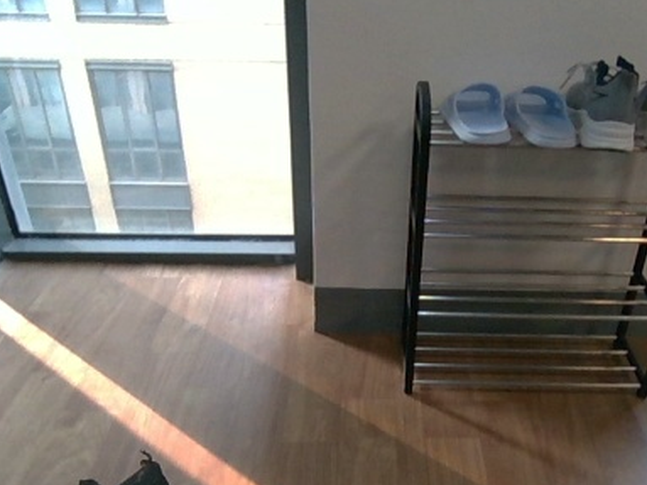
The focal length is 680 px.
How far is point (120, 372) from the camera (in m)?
1.32
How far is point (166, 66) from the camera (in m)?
1.62
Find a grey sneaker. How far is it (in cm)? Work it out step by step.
Location: (602, 100)
Opposite edges: (602, 61), (602, 147)
Apparent span = 147 - 61 = 86 px
Physical span ≈ 14.2 cm
Distance from the camera = focal length × physical span / apparent span = 680 × 14.2 / 86 = 112.3 cm
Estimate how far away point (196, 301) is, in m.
1.55
